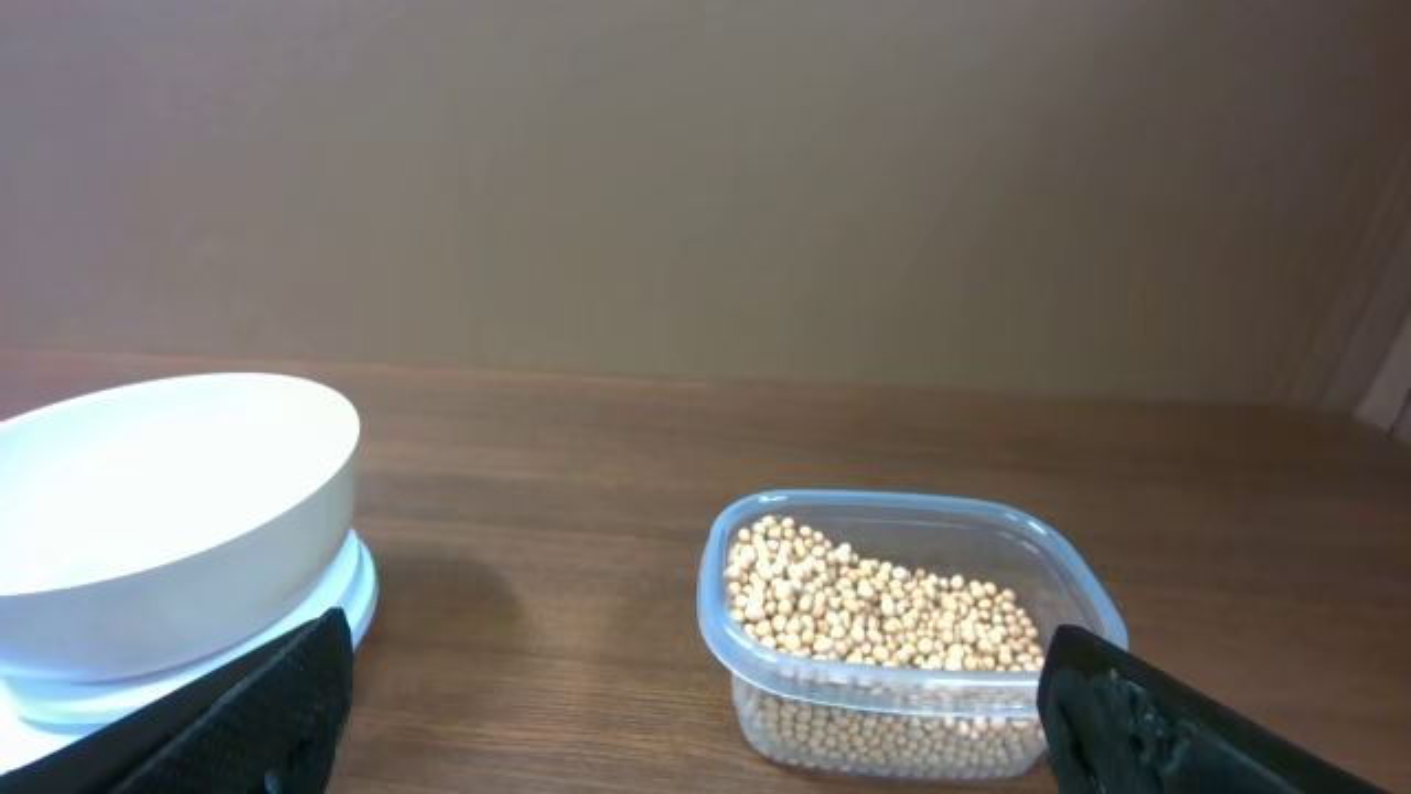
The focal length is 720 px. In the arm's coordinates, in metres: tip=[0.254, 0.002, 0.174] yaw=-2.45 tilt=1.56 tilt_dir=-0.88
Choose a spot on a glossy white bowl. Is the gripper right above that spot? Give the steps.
Glossy white bowl: at (179, 477)
Where the gripper would land: below the picture
Offset right in the picture ≈ -0.262 m
Offset up in the picture ≈ 0.234 m
Picture right, in the arm's axes = (cos(yaw), sin(yaw)) = (cos(-2.45), sin(-2.45)) = (-0.770, -0.638)
Picture up, in the arm's axes = (-sin(yaw), cos(yaw)) = (0.638, -0.770)
Move = offset right × picture right + offset up × picture up = -0.262 × (-0.770, -0.638) + 0.234 × (0.638, -0.770) = (0.351, -0.013) m
Target = tip + move = (0.254, 0.002) + (0.351, -0.013) = (0.605, -0.011) m
Distance to move = √(0.351² + (-0.013)²) = 0.351 m
Lined up (within 0.02 m)? 0.351 ≥ 0.02, so no
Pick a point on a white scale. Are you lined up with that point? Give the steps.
White scale: at (56, 713)
Where the gripper would land: below the picture
Offset right in the picture ≈ -0.234 m
Offset up in the picture ≈ 0.114 m
Picture right, in the arm's axes = (cos(yaw), sin(yaw)) = (cos(-2.45), sin(-2.45)) = (-0.770, -0.638)
Picture up, in the arm's axes = (-sin(yaw), cos(yaw)) = (0.638, -0.770)
Move = offset right × picture right + offset up × picture up = -0.234 × (-0.770, -0.638) + 0.114 × (0.638, -0.770) = (0.253, 0.062) m
Target = tip + move = (0.254, 0.002) + (0.253, 0.062) = (0.507, 0.064) m
Distance to move = √(0.253² + 0.062²) = 0.260 m
Lined up (within 0.02 m)? 0.260 ≥ 0.02, so no
